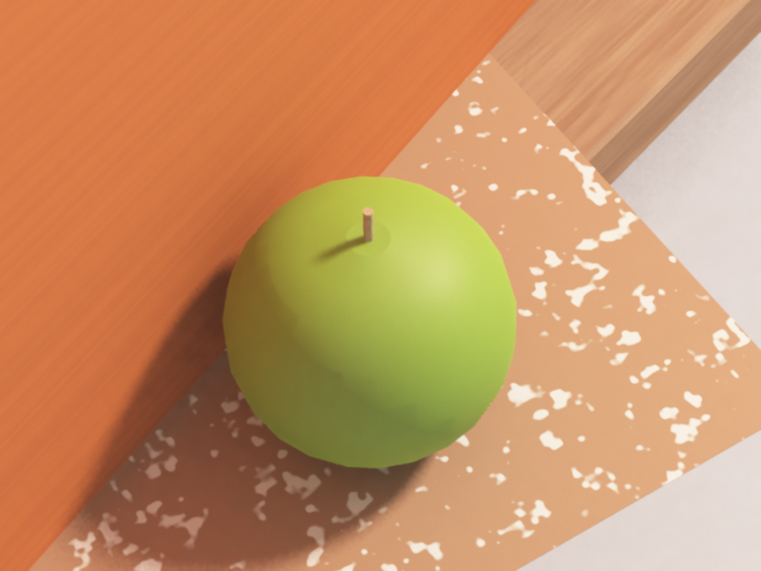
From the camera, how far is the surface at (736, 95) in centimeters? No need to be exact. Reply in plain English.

It's roughly 169 centimeters from the lens.

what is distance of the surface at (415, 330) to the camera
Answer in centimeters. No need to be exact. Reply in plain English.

Depth: 39 centimeters.

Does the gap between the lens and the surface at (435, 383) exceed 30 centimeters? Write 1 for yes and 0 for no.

1

